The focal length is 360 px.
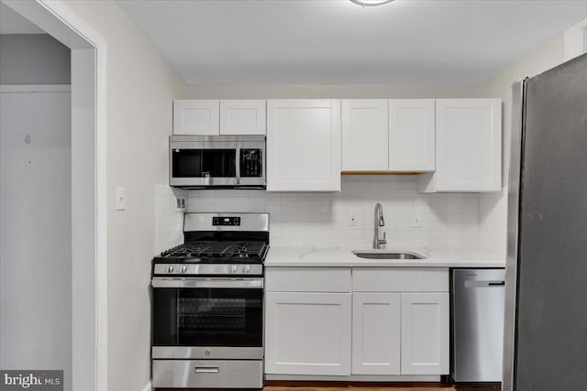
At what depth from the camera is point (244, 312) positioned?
94.7 inches

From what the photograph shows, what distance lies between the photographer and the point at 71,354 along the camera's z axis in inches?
81.7

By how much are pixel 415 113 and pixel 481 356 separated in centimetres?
176

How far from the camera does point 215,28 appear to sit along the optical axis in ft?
7.14

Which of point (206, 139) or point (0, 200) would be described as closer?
point (0, 200)

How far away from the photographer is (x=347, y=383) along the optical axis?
8.25 feet

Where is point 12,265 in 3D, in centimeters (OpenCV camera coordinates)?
(-157, 39, 203)

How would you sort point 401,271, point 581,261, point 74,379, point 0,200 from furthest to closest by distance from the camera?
point 401,271 > point 0,200 > point 74,379 > point 581,261

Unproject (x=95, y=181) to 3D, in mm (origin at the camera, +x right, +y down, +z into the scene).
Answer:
(-911, -63, 1676)

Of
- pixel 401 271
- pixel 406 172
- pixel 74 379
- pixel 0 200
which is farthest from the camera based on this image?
pixel 406 172

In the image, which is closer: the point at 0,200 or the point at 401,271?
the point at 0,200

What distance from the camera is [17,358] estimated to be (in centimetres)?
205

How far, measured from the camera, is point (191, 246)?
2807 mm

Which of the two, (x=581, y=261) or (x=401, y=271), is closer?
(x=581, y=261)

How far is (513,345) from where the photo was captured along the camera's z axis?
2.75ft

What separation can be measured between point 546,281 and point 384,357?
1.95 m

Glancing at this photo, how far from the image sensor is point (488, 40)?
7.64ft

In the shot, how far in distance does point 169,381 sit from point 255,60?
230 cm

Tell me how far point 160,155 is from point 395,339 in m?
2.05

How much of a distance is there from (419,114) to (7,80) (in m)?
2.68

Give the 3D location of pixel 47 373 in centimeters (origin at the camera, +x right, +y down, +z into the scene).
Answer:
(-139, 101, 206)

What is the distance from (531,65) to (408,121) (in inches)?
33.9

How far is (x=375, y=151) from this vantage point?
2.78 metres
